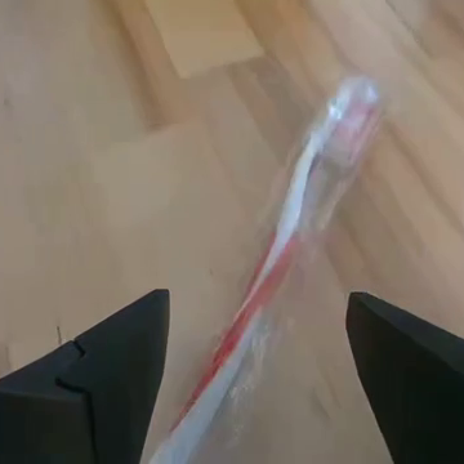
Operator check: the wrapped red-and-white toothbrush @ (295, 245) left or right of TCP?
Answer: Right
